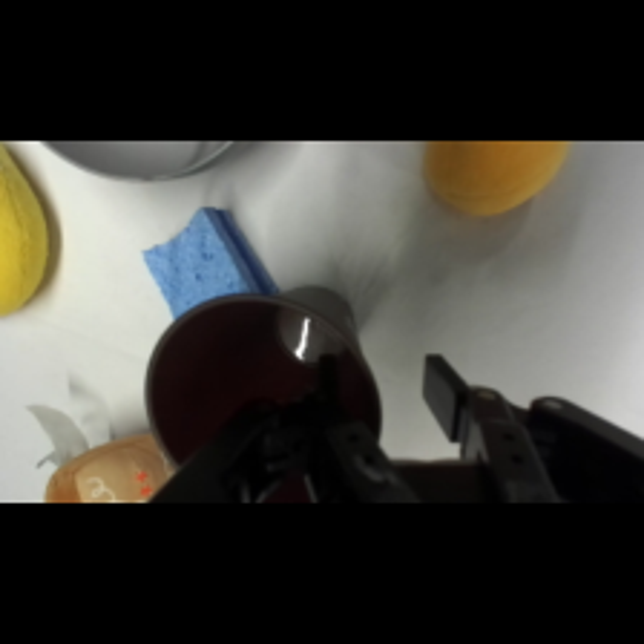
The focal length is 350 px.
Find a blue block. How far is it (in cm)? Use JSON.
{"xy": [211, 257], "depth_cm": 20.7}
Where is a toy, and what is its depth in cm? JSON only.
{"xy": [24, 225], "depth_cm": 24.3}
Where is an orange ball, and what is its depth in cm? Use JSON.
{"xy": [478, 176], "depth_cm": 17.4}
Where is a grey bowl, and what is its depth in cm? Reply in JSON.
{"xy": [116, 159], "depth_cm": 21.1}
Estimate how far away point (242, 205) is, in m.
0.24
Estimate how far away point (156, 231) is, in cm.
25.8
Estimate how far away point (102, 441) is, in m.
0.32
